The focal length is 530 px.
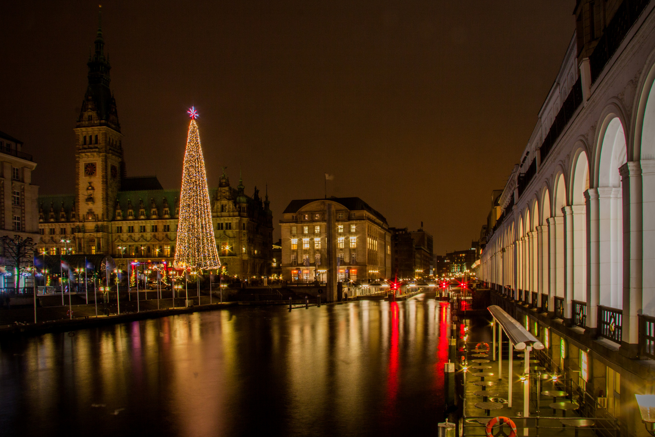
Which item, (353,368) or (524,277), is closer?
(353,368)

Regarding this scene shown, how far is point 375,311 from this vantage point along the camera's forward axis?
2447 inches

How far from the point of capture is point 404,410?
16.4 meters

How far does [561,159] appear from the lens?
19.1 meters

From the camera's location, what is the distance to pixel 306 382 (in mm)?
20828

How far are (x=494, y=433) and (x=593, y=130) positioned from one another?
8.24 meters

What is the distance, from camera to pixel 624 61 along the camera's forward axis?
11102 millimetres

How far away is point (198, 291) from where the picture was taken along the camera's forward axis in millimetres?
76875

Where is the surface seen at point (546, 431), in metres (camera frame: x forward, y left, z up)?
(13.16, -5.40, -5.26)

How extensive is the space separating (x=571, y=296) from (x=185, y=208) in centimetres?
5713

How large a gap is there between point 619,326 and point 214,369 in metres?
17.1

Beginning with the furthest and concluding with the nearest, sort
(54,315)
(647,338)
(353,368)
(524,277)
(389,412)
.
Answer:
(54,315)
(524,277)
(353,368)
(389,412)
(647,338)

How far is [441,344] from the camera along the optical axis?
31.6m

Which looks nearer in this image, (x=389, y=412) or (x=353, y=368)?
(x=389, y=412)

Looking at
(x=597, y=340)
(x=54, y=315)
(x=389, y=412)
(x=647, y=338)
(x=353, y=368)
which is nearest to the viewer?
(x=647, y=338)

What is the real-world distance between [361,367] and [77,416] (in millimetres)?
12089

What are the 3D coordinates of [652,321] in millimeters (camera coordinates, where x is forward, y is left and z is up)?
(9773, -5969, -1896)

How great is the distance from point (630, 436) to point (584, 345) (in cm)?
414

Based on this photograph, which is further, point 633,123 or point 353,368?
point 353,368

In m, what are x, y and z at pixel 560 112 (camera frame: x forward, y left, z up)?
(19.20, -8.42, 3.81)

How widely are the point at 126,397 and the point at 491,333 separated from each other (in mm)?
24856

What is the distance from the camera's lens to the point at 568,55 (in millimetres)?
22531

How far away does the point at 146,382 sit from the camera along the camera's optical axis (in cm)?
2102
